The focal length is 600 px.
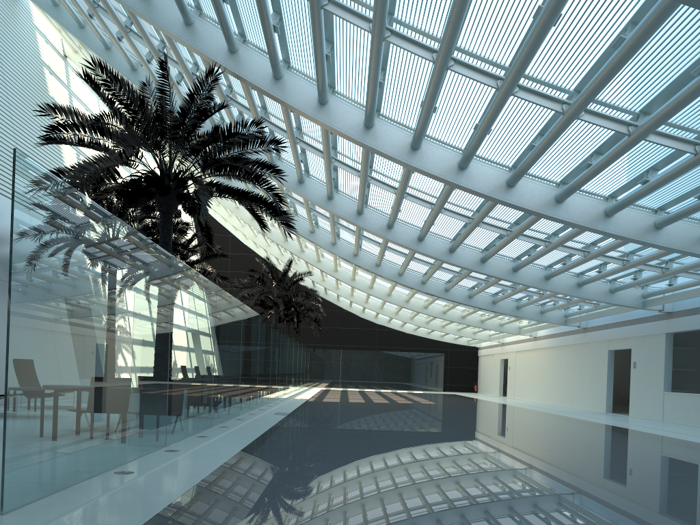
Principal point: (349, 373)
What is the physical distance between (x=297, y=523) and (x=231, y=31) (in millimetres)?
9393

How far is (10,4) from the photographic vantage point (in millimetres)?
19215

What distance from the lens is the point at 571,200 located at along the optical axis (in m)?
11.1

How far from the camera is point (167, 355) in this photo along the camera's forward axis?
8.13 meters

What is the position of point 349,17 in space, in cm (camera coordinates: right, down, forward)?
(0, -486, 814)

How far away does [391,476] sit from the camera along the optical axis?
22.3ft

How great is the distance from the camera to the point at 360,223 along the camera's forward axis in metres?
17.1

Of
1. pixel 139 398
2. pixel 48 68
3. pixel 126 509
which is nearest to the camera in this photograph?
pixel 126 509

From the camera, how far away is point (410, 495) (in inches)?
227

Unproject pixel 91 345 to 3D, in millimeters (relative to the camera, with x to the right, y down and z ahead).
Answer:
(-2470, -266, 5688)

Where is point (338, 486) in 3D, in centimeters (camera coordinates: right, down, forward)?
(-11, 115, 607)

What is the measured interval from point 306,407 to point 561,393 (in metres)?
12.6

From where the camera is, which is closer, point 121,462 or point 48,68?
point 121,462

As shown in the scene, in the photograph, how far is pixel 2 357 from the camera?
49.4 feet

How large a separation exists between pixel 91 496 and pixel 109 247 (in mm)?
2537

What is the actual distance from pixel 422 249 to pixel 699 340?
9.68 metres

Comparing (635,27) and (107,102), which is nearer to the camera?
(635,27)

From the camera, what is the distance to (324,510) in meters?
4.98

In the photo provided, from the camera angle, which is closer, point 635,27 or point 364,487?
point 364,487

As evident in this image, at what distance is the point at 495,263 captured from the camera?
17199mm

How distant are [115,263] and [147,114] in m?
6.06

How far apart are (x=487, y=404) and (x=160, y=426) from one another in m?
19.8

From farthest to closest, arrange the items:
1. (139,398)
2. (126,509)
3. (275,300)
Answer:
(275,300)
(139,398)
(126,509)
